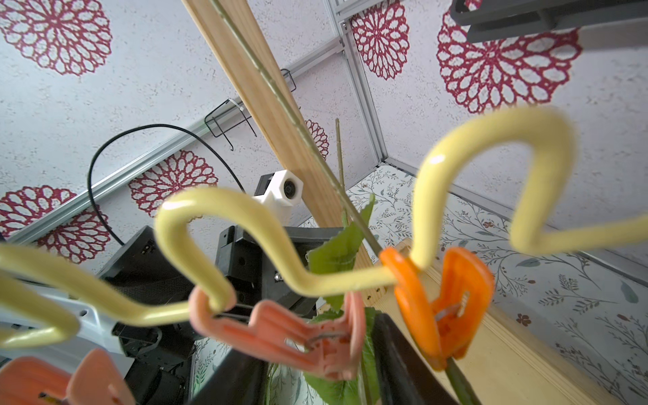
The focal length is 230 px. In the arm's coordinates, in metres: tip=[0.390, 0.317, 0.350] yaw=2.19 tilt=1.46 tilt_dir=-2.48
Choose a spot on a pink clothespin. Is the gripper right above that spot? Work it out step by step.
Pink clothespin: pixel (280, 333)
Going straight down, the gripper lands: below the image
Gap right in the image ≈ -0.006 m
Gap up in the image ≈ -0.012 m (measured in the arm's xy plane; from this camera angle, the point appears above the landing spot)
Image right, in the arm's axes = (cos(yaw), sin(yaw)) = (cos(2.19), sin(2.19)) = (-0.580, 0.814)
Image up, in the arm's axes = (-sin(yaw), cos(yaw)) = (-0.814, -0.580)
Move = gap right × image right + gap up × image up = -0.006 × (-0.580, 0.814) + (-0.012) × (-0.814, -0.580) = (0.013, 0.002) m
New position = tip + move = (0.390, 0.317) + (0.013, 0.002) = (0.403, 0.319) m
Distance to move = √(0.013² + 0.002²) = 0.013 m
Lined up (within 0.02 m)? 0.013 < 0.02, so yes
